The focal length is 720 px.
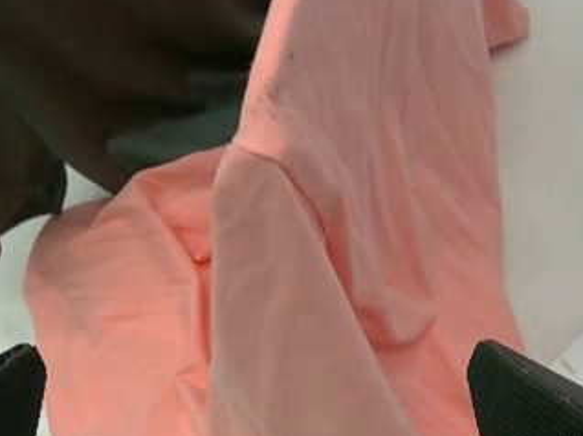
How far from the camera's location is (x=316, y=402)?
0.261 m

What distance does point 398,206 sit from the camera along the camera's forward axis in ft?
1.077

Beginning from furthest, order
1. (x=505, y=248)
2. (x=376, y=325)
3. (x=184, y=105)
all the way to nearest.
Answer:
(x=184, y=105) > (x=505, y=248) > (x=376, y=325)

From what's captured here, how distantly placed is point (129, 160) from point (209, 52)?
4.22 inches

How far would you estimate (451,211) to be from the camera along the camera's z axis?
0.397 metres

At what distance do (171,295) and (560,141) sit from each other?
0.991 ft

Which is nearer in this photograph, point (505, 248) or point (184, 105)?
point (505, 248)

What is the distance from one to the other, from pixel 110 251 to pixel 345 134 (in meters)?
0.316

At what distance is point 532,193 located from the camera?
0.512 metres

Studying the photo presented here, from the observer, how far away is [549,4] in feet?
2.077

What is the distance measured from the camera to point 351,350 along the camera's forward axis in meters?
0.250

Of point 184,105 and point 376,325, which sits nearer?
point 376,325

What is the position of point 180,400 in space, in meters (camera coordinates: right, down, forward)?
(-0.070, 0.115, 0.447)

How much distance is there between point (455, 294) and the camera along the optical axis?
0.393 m

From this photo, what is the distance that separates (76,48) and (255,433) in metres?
0.311

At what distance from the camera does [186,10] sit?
20.71 inches

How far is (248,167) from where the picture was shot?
0.207m

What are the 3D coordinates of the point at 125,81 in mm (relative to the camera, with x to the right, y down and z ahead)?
(-120, -98, 523)

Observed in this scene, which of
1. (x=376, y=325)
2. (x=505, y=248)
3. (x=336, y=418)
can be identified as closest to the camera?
(x=336, y=418)

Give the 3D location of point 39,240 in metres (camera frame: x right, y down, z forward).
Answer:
(-0.197, 0.018, 0.556)

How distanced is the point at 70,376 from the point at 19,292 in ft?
0.336

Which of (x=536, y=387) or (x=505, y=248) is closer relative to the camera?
(x=536, y=387)

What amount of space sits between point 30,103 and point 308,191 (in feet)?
0.972
